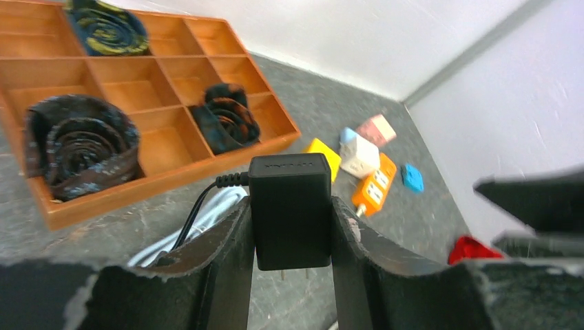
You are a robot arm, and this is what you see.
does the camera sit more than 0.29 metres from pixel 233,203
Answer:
Yes
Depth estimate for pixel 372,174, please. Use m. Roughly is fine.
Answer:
About 0.59 metres from the camera.
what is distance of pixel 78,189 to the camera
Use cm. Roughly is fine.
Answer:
27 centimetres or so.
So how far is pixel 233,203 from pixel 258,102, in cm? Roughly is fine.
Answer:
Somewhere around 20 centimetres.
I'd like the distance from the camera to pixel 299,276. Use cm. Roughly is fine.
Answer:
Around 42 centimetres.
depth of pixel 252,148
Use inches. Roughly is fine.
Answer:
Looks like 16 inches.
